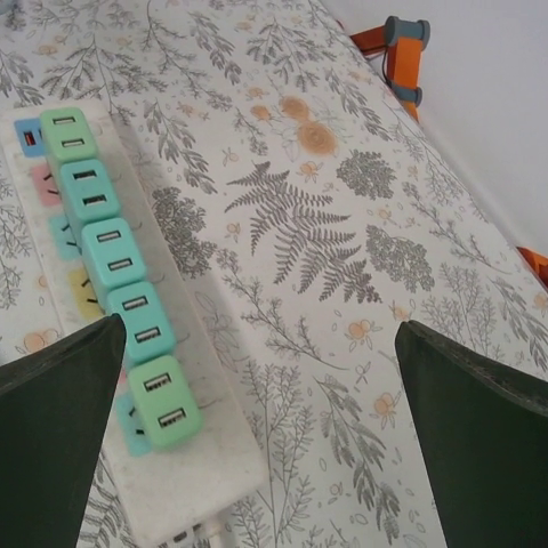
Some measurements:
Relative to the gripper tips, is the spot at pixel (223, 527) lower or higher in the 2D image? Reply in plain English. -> In the 2D image, the spot at pixel (223, 527) appears lower than the gripper tips.
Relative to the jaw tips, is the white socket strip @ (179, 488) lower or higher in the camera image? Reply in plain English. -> The white socket strip @ (179, 488) is lower in the camera image.
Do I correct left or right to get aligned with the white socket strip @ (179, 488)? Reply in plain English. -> The white socket strip @ (179, 488) lies to the gripper's left.
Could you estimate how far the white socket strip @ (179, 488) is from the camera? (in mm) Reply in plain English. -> The depth of the white socket strip @ (179, 488) is 237 millimeters.
